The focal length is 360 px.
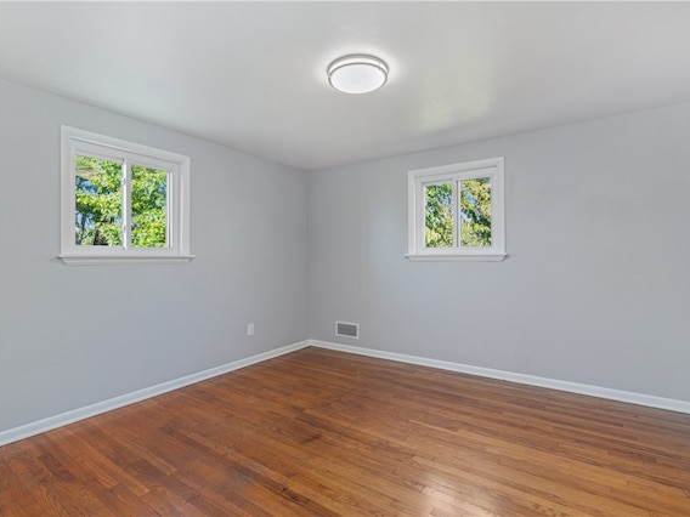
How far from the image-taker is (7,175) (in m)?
2.28

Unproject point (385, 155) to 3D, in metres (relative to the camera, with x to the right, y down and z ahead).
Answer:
(0.47, -1.19, 4.14)

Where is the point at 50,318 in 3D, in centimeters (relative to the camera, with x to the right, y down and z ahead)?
(-206, 42, 247)

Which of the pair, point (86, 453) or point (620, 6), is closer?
point (620, 6)

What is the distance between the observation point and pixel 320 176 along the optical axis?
4.75 m

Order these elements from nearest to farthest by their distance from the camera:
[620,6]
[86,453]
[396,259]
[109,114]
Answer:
[620,6] < [86,453] < [109,114] < [396,259]

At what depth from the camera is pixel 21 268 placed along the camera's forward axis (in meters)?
2.34

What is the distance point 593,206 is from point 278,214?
10.5 ft

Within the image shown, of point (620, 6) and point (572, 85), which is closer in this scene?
point (620, 6)

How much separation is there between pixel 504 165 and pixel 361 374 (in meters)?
2.49

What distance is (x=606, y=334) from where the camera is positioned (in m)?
3.00

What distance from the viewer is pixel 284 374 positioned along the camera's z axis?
361 centimetres

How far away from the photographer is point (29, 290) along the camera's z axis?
7.80ft

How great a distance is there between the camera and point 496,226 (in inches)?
139

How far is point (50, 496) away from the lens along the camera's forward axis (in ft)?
5.76

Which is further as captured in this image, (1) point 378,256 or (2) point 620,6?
(1) point 378,256

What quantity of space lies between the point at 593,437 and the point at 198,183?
375 cm

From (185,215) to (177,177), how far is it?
0.36 metres

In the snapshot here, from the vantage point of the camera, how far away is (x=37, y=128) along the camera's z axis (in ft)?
7.94

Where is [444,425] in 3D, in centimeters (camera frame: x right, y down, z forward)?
(69, 117, 251)

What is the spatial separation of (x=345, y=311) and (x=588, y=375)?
2558 mm

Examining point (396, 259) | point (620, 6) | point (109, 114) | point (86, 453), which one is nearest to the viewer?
point (620, 6)

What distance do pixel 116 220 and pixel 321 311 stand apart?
2.61 metres
